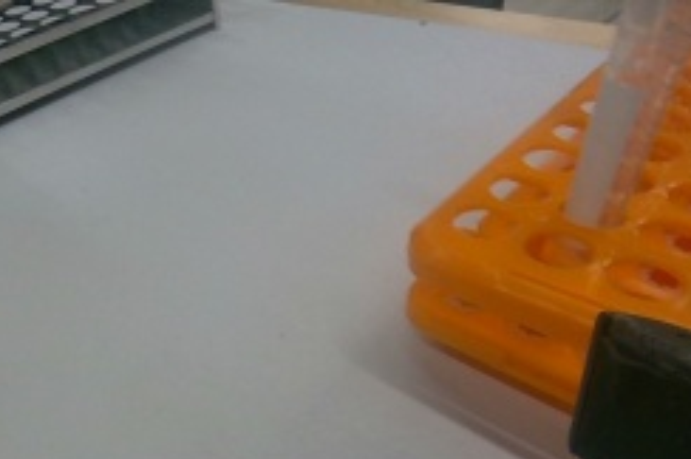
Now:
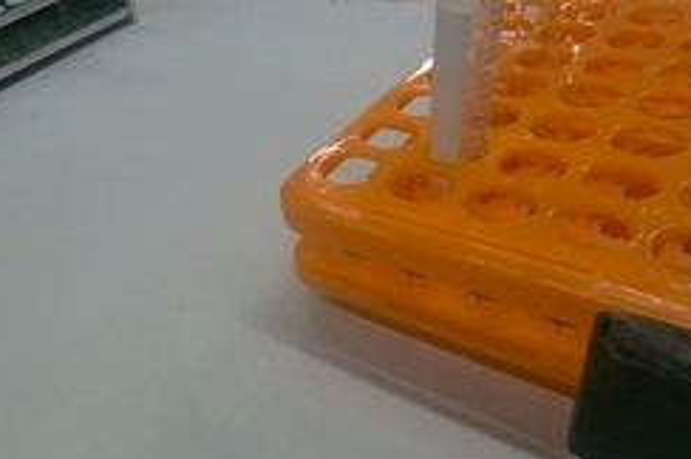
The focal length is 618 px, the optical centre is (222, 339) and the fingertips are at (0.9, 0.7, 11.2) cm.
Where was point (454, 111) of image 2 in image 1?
[601, 176]
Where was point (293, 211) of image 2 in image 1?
[417, 254]
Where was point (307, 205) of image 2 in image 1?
[431, 250]
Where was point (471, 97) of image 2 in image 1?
[624, 166]
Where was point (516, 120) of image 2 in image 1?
[654, 186]
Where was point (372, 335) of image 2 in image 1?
[478, 385]
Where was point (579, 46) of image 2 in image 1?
out of view
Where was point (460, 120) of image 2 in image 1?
[606, 186]
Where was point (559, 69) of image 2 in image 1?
out of view
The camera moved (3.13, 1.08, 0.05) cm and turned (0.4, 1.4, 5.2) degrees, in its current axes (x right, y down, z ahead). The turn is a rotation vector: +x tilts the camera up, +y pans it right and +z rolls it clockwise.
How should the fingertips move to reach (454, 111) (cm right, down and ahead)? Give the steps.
Same point in image 1: (601, 176)
Lens distortion: small
Without the rotation = (601, 176) rotated by (-0.4, -1.4, -5.2) degrees = (564, 150)
Shift in x = 564 - 454 = 110 px
Pixels from centre = 564 - 222 = 342 px
Depth = (focal length × move right - pixels from centre × move ahead) / shift = (618 × 3.13 - 342 × 0.05) / 110 = (1934.34 - 17.1) / 110 = 1917.24 / 110 = 17.4 cm
Right of the camera = (x - centre x) × depth / focal length = (454 - 222) × 17.4 / 618 = 6.5 cm
Down from the camera = (y - centre y) × depth / focal length = (111 - 339) × 17.4 / 618 = -6.4 cm
From the fingertips = (right, down, depth) - fingertips = (6.5, -6.4, 17.4) - (0.9, 0.7, 11.2) = (5.6, -7.1, 6.2) cm
Between the fingers? no
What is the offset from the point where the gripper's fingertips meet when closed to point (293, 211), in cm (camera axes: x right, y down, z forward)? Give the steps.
Same point in image 1: (417, 254)
Lens distortion: small
Without the rotation = (417, 254) rotated by (-0.4, -1.4, -5.2) degrees = (392, 242)
Shift in x = 392 - 293 = 99 px
Pixels from centre = 392 - 222 = 170 px
Depth = (focal length × move right - pixels from centre × move ahead) / shift = (618 × 3.13 - 170 × 0.05) / 99 = (1934.34 - 8.5) / 99 = 1925.84 / 99 = 19.5 cm
Right of the camera = (x - centre x) × depth / focal length = (293 - 222) × 19.5 / 618 = 2.2 cm
Down from the camera = (y - centre y) × depth / focal length = (211 - 339) × 19.5 / 618 = -4.0 cm
From the fingertips = (right, down, depth) - fingertips = (2.2, -4.0, 19.5) - (0.9, 0.7, 11.2) = (1.3, -4.7, 8.3) cm
Between the fingers? no
